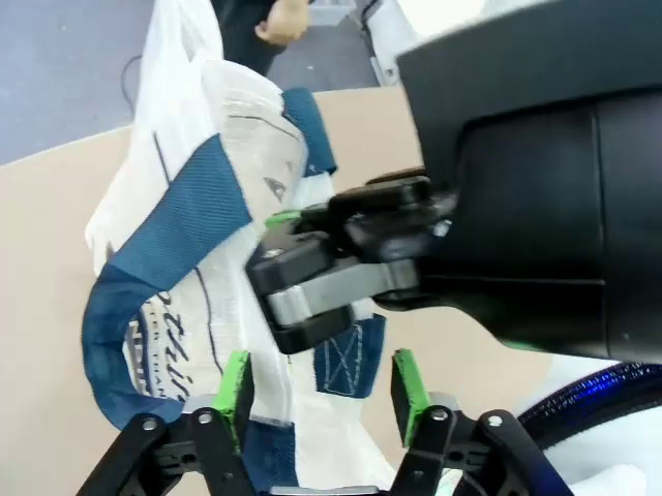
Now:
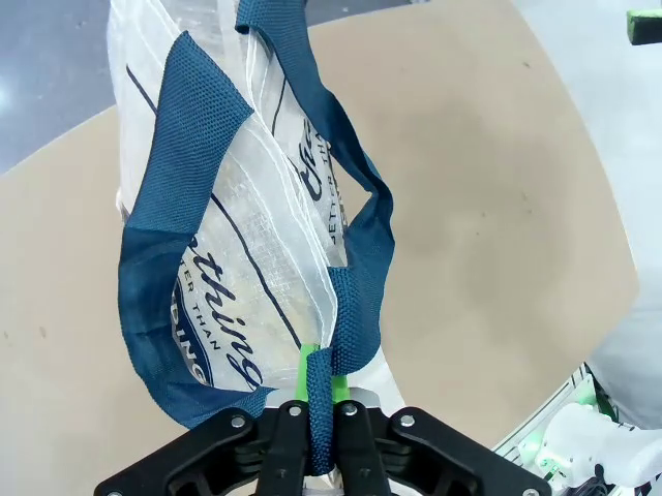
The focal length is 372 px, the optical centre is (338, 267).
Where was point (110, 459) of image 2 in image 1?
[51, 477]
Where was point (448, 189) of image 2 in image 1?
hidden
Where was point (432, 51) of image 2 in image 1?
[391, 135]
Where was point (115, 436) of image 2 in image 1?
[58, 456]
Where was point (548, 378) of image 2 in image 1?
hidden
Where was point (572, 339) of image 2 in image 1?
[487, 404]
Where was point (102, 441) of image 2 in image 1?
[46, 460]
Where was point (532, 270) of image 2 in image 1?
[454, 341]
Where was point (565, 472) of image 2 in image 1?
out of view
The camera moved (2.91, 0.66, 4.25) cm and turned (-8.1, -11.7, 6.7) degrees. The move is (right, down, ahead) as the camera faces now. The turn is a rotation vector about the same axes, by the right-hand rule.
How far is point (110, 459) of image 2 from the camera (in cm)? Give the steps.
Match in image 1: (51, 477)
Lens distortion: too large to triangulate
Depth by eye: about 33.0 cm
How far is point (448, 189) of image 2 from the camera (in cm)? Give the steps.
Match in image 1: hidden, so can't triangulate
Depth by eye: about 43.2 cm
